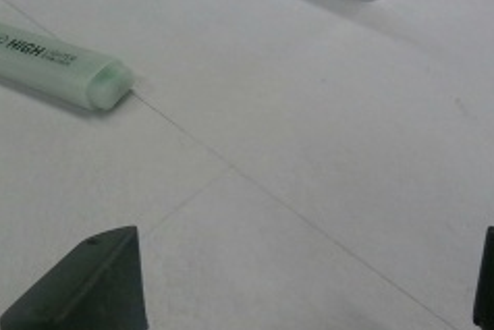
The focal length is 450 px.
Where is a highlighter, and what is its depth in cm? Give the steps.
Pixel: (21, 52)
Edge pixels: (9, 80), (24, 33)
Span in pixels = sqrt((24 - 9)**2 + (80 - 33)**2) = 49 px
Actual span ~ 2.2 cm
Distance from the camera = focal length * actual span / span in pixels = 450 * 2.2 / 49 = 20.2 cm
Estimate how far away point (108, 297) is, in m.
0.08
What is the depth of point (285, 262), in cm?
14.7
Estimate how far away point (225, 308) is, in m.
0.14
